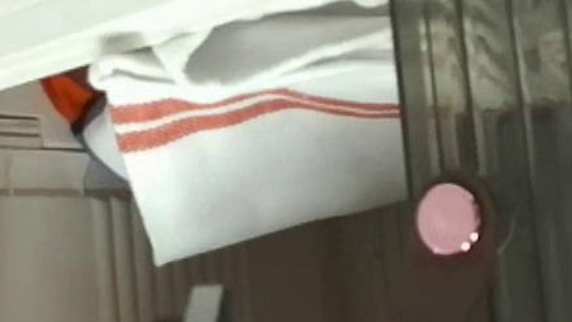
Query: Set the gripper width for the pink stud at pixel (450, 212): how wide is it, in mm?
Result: 13 mm
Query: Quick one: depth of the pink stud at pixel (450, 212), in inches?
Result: 7.8 in
